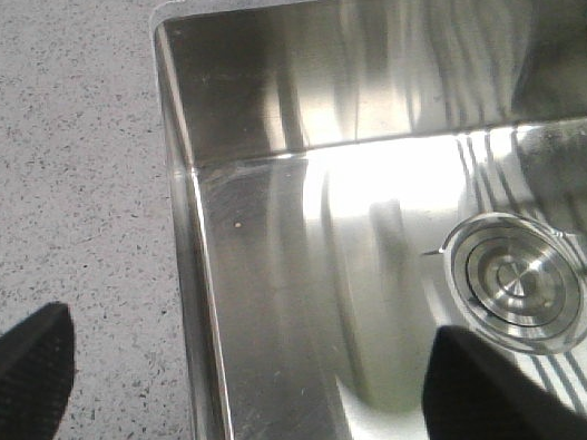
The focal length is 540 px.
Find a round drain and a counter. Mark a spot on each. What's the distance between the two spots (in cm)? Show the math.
Round drain: at (517, 282), depth ~ 48.1 cm
Counter: at (13, 143), depth ~ 32.3 cm
Offset in the image plane ~ 39.8 cm
Depth offset = 48.1 - 32.3 = 15.8 cm
Total distance = sqrt(offset in the image plane**2 + depth offset**2) = sqrt(39.8**2 + 15.8**2) = 42.8 cm
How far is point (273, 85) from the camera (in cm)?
47.9
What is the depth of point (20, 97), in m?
0.340
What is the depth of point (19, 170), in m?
0.313
